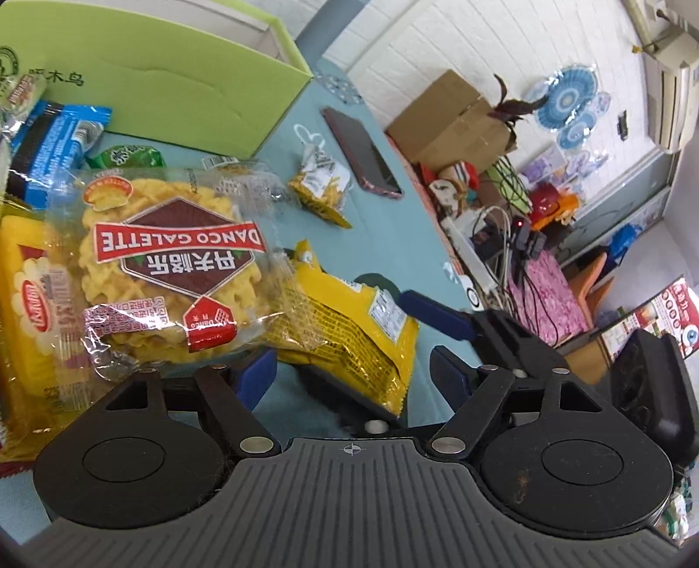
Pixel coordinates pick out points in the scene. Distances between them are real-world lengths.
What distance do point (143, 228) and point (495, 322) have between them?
0.702 feet

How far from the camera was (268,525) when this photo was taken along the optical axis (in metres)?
0.039

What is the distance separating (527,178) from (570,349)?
5.733 ft

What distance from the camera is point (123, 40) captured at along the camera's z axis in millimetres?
116

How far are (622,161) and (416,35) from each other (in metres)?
1.607

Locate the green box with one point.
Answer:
(175, 96)

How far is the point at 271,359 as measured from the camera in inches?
5.02

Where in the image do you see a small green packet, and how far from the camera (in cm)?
[126, 156], 14.0 cm

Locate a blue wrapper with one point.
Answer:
(48, 143)

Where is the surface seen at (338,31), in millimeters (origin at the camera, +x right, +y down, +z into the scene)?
(-32, -416, 447)

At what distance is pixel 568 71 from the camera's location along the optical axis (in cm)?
75.8

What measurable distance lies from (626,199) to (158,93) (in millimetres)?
2739

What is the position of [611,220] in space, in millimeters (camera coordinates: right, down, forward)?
(2128, -448, 2088)

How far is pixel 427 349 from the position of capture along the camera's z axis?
11.22 inches

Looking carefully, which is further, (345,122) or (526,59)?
(526,59)

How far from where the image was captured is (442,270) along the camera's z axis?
1.278 feet

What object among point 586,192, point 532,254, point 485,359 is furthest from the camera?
point 586,192

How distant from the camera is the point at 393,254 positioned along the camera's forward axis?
33.0 centimetres

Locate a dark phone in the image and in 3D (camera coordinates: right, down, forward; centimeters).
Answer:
(361, 153), at (0.6, -15.4, 39.6)

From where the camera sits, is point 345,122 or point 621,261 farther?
point 621,261

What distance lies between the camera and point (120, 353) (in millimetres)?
93
